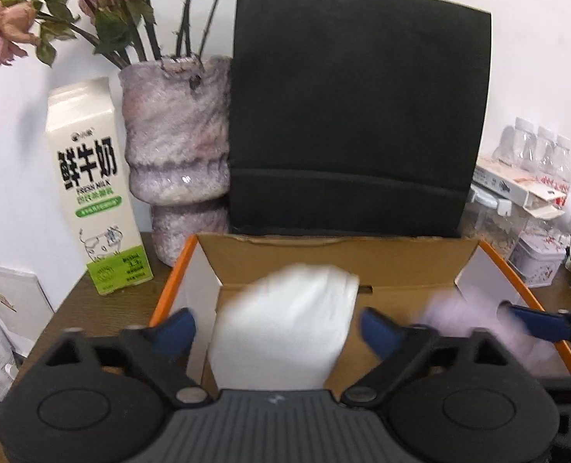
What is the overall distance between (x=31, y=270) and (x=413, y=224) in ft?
2.63

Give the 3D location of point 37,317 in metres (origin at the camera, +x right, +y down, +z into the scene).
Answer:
(-0.722, 0.245, 0.582)

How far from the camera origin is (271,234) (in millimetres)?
304

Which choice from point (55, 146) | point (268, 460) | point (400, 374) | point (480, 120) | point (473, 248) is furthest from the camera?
point (473, 248)

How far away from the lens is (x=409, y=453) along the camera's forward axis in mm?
39

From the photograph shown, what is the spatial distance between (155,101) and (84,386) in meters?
0.24

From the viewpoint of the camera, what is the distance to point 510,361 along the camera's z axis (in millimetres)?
63

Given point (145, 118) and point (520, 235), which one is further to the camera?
point (520, 235)

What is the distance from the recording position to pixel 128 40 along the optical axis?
0.20m

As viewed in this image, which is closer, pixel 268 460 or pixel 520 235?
pixel 268 460

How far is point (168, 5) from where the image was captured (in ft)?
0.88

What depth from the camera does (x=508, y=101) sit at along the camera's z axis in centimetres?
31.1

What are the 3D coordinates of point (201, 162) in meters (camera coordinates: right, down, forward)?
(-0.081, -0.067, 0.268)

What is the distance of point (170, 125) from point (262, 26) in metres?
0.12

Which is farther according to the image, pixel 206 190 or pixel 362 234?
pixel 362 234

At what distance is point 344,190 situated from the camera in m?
0.28

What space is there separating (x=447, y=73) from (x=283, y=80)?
0.510 ft

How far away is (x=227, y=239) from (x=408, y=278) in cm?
20.5

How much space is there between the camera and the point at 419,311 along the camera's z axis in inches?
11.25

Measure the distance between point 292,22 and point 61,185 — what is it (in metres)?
0.26

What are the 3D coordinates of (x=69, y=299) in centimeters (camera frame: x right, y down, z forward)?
(-26.1, 8.0, 27.1)

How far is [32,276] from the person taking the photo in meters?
0.51

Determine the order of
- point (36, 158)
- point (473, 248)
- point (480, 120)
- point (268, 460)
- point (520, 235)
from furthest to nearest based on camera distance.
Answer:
point (36, 158), point (520, 235), point (473, 248), point (480, 120), point (268, 460)
